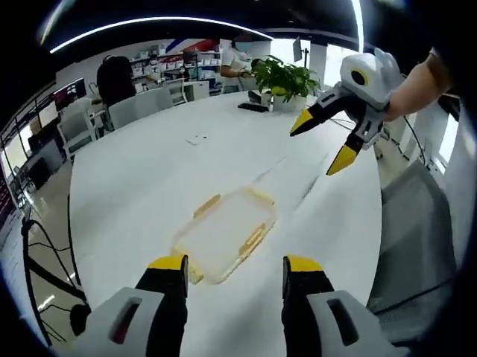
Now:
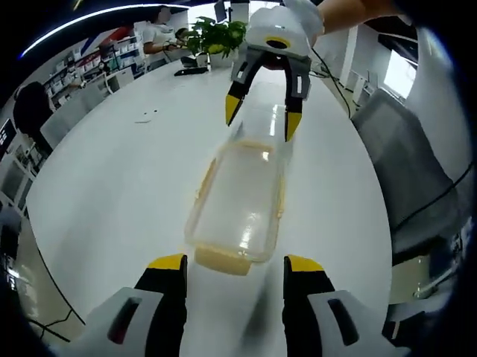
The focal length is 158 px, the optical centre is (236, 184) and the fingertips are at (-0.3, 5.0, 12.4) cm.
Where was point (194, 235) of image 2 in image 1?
[176, 246]
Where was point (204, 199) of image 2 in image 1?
[198, 222]
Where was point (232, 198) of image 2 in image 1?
[218, 229]
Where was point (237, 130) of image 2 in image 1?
[257, 177]
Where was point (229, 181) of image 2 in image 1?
[224, 216]
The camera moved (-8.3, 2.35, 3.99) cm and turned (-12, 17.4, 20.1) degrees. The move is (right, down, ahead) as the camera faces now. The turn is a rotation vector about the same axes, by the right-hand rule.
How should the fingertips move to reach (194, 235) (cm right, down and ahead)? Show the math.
Same point in image 1: (176, 246)
Lens distortion: significant, but it mostly cancels in the depth
Without the rotation = (176, 246) rotated by (12, -17.4, -20.1) degrees = (144, 243)
Parallax in x = 144 − 194 = -50 px
Pixels from centre = 144 − 236 = -92 px
Depth = (focal length × move right − pixels from centre × move ahead) ÷ parallax = (158 × (-8.3) − (-92) × 3.99) ÷ (-50) = (-1311.4 − (-367.08)) ÷ (-50) = -944.32 ÷ (-50) = 18.9 cm
Right of the camera ≈ -5.2 cm
Down from the camera ≈ 6.5 cm
Offset = (right, down, depth) − fingertips = (-5.2, 6.5, 18.9) − (-0.3, 5.0, 12.4) = (-4.9, 1.5, 6.5) cm
Between the fingers? no
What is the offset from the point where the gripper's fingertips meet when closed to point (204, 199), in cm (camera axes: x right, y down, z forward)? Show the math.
Same point in image 1: (198, 222)
Lens distortion: small
Without the rotation = (198, 222) rotated by (12, -17.4, -20.1) degrees = (157, 211)
Parallax in x = 157 − 204 = -47 px
Pixels from centre = 157 − 236 = -79 px
Depth = (focal length × move right − pixels from centre × move ahead) ÷ parallax = (158 × (-8.3) − (-79) × 3.99) ÷ (-47) = (-1311.4 − (-315.21)) ÷ (-47) = -996.19 ÷ (-47) = 21.2 cm
Right of the camera = (x − centre x) × depth ÷ focal length = (204 − 236) × 21.2 ÷ 158 = -4.3 cm
Down from the camera = (y − centre y) × depth ÷ focal length = (199 − 184) × 21.2 ÷ 158 = 2.0 cm
Offset = (right, down, depth) − fingertips = (-4.3, 2.0, 21.2) − (-0.3, 5.0, 12.4) = (-4.0, -3.0, 8.8) cm
Between the fingers? no
